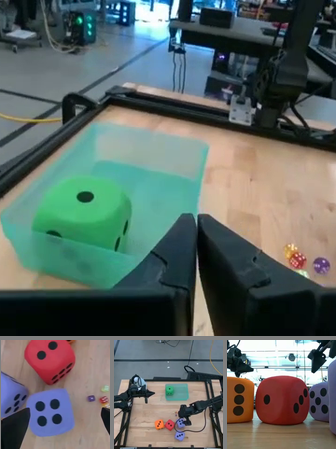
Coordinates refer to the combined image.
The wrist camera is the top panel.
the tray at (145, 177) lateral position vs fingertips = 4.5 centimetres left.
the tray at (145, 177) depth estimate = 47.5 centimetres.
